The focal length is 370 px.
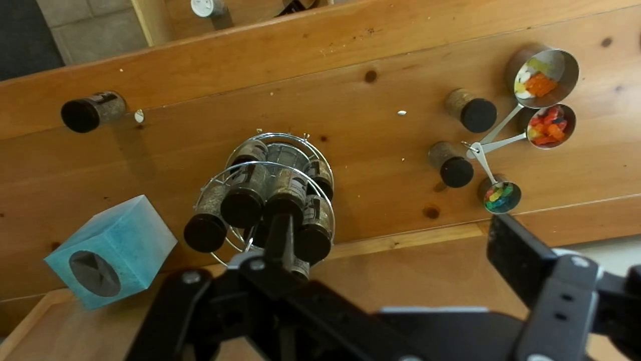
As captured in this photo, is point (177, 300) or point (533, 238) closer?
point (177, 300)

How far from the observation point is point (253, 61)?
542 millimetres

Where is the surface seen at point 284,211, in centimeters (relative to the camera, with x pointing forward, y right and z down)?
(39.3, -4.1, 3.1)

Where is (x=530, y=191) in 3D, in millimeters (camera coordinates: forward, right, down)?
(633, 357, 15)

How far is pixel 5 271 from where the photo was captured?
0.713m

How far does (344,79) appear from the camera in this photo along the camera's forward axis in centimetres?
55.1

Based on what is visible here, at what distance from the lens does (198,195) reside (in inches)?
25.08

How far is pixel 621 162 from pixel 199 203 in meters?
0.666

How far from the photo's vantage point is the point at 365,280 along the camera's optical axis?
592mm

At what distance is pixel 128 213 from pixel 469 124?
528 millimetres

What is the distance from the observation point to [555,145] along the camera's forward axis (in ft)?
1.859

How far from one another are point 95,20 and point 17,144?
0.900m

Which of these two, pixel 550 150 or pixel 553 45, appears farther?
pixel 550 150

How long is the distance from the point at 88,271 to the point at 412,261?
0.504 metres

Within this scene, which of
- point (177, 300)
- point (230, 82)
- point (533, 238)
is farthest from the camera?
point (230, 82)

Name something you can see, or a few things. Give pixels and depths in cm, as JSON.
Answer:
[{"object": "stand", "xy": [260, 164], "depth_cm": 45.3}]

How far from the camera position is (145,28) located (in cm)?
64.4

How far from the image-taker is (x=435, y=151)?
575mm
